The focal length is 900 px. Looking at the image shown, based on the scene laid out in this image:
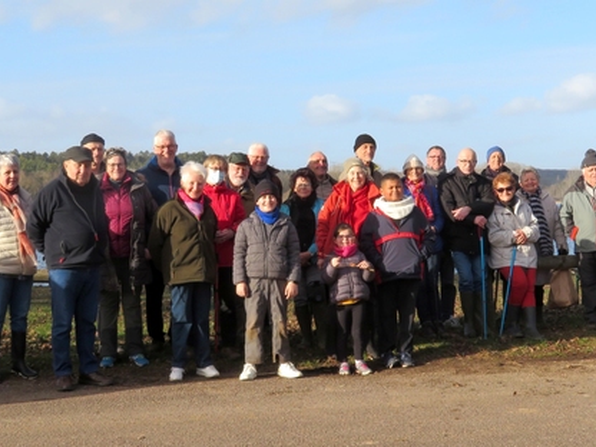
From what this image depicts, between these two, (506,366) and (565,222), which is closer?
(506,366)

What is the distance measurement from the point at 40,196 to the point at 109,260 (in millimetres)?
1043

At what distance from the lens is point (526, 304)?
31.1ft

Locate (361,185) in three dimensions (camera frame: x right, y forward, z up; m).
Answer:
(0.62, 8.68, 0.37)

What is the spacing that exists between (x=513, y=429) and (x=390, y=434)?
31.9 inches

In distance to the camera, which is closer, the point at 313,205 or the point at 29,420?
the point at 29,420

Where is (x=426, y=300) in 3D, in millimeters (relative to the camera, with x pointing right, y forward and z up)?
(1375, 9568, -822)

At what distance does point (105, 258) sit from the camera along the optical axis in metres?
8.02

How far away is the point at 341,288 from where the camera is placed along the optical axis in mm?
8108

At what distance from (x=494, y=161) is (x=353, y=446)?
18.7 feet

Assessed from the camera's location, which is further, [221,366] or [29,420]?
[221,366]

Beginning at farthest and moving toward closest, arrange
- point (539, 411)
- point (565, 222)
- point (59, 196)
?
point (565, 222), point (59, 196), point (539, 411)

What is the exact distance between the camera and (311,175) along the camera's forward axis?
8775mm

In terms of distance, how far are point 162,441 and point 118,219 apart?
308 centimetres

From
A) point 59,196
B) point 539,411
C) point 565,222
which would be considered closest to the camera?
point 539,411

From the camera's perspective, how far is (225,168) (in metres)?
8.65

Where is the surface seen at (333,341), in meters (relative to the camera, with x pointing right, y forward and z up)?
(0.33, 8.53, -1.13)

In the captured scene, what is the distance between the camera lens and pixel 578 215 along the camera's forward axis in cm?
1020

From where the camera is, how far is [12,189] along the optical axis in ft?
26.3

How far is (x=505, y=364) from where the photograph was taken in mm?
8124

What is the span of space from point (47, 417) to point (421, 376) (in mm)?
3132

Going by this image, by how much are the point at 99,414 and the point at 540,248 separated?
574cm

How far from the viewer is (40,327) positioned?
10.6 metres
